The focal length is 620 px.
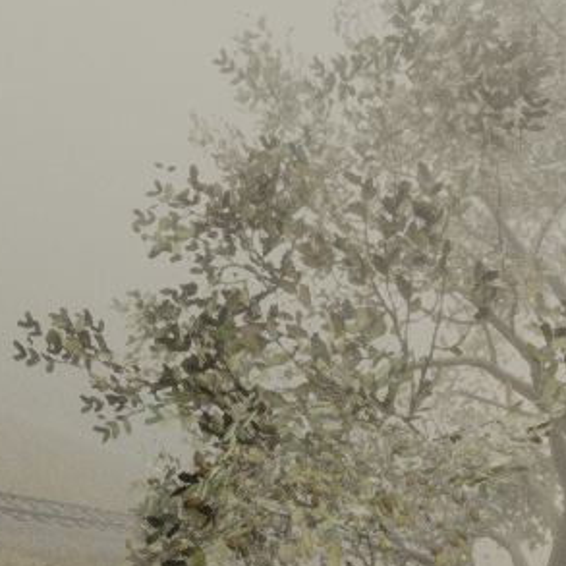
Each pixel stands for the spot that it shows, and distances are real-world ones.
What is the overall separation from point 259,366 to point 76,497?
24.8 meters

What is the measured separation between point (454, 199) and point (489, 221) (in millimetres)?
4848

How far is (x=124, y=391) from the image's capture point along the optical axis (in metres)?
7.46

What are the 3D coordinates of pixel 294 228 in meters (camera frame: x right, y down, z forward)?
(0.12, -0.58, 6.51)

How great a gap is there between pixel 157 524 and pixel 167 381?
121cm

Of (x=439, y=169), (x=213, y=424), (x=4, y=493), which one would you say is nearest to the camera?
(x=213, y=424)

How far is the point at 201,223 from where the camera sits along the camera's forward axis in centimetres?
677

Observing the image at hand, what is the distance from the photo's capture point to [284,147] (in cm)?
1048

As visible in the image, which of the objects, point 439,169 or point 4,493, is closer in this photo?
point 439,169

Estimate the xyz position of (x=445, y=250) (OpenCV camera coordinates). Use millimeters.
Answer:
(1768, -372, 6735)

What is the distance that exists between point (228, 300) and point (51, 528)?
16.5 metres

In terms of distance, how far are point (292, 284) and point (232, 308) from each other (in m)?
0.71

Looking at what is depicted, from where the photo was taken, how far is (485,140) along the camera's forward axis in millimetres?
6365

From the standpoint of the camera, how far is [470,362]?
27.2 feet

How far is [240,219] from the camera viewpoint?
628cm

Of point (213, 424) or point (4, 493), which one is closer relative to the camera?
point (213, 424)

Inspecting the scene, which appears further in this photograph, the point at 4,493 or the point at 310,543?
the point at 4,493

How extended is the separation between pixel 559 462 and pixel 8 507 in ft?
53.1

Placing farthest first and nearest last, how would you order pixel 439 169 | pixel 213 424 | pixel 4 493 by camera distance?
pixel 4 493 > pixel 439 169 > pixel 213 424

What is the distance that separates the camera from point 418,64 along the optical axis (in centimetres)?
707

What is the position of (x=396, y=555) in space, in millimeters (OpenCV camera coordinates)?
(1941, 4616, 10662)

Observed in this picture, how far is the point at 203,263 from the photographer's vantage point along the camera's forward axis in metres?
6.82
